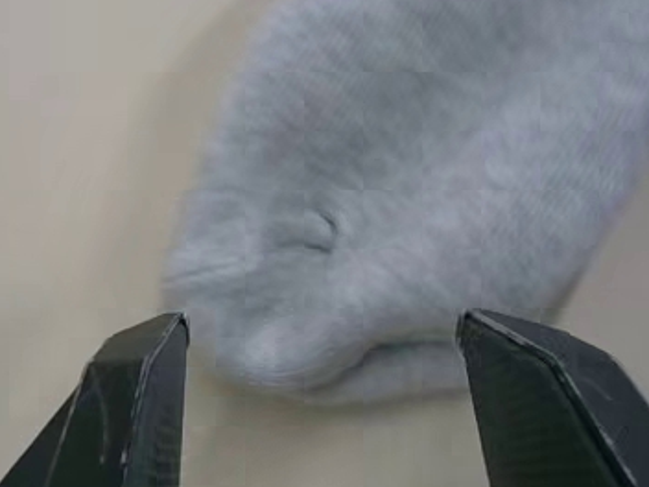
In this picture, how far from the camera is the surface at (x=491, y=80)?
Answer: About 12.9 cm
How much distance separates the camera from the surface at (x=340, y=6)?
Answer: About 12.0 cm
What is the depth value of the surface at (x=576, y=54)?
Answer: About 13.7 cm
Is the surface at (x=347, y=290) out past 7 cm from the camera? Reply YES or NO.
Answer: YES
